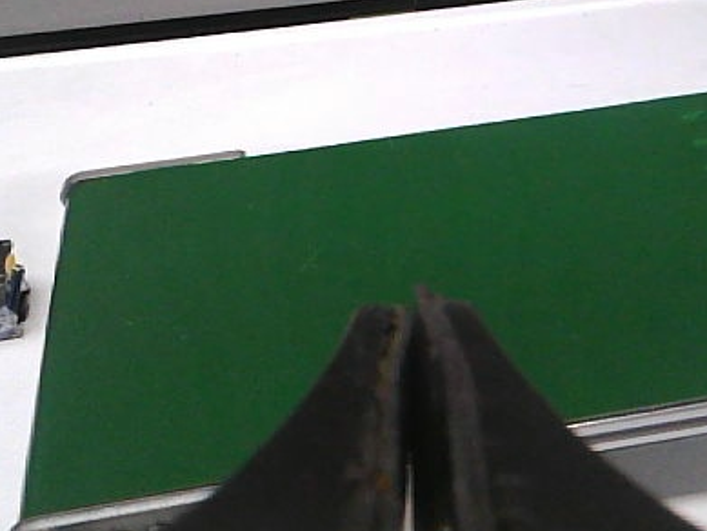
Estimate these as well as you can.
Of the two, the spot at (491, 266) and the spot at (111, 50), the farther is the spot at (111, 50).
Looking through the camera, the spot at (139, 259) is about 36.7 cm away.
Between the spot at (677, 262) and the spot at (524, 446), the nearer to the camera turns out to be the spot at (524, 446).
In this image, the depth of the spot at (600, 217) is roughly 35.7 cm.
